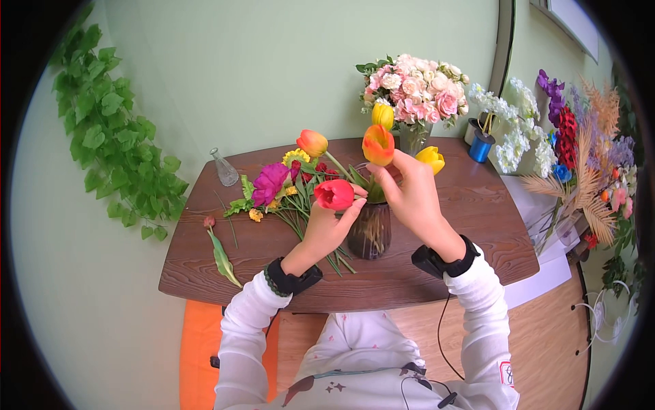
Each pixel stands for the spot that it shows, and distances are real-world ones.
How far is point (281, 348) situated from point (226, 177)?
928 millimetres

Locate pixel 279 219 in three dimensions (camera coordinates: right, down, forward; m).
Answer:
(-0.145, 0.012, 0.573)

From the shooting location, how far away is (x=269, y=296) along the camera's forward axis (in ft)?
0.977

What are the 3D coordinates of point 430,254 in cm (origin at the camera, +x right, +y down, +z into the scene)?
(14.7, 5.9, 28.5)

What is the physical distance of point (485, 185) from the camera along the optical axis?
55.4cm

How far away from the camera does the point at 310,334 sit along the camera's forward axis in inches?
41.58

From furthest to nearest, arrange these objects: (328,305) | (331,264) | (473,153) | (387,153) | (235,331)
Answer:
1. (473,153)
2. (331,264)
3. (328,305)
4. (235,331)
5. (387,153)

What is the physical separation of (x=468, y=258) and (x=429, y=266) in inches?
2.56

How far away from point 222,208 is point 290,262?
446 millimetres

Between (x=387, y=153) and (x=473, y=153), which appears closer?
(x=387, y=153)

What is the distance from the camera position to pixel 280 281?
303 mm

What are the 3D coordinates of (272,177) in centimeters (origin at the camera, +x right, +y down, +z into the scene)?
(-15.1, -9.5, 52.0)

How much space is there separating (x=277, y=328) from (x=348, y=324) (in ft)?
2.254

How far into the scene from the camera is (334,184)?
0.731ft

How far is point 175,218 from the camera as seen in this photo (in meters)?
0.683

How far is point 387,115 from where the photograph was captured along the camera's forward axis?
31.2 centimetres

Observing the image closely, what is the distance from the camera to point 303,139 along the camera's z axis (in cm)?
28.7

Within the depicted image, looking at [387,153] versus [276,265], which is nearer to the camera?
[387,153]

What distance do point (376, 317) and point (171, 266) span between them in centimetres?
65.7

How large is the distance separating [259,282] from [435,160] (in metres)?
0.316

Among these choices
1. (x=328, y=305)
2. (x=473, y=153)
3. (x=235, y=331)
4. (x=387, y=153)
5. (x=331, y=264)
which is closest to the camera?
(x=387, y=153)

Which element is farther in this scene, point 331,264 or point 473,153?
point 473,153

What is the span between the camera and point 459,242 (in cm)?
23.7
